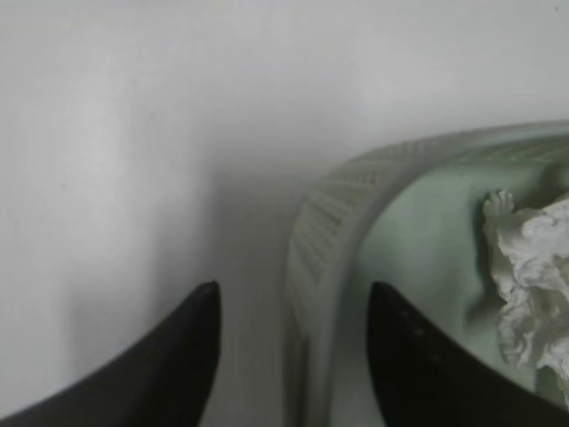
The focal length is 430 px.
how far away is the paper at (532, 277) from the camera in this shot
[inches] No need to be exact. 6 in
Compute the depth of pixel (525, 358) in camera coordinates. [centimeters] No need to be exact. 16 cm
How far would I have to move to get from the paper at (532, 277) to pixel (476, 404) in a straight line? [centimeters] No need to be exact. 11 cm
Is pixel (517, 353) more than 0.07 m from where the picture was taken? yes
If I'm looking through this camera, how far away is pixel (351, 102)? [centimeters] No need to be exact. 17 cm
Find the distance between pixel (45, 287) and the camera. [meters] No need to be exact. 0.16 m
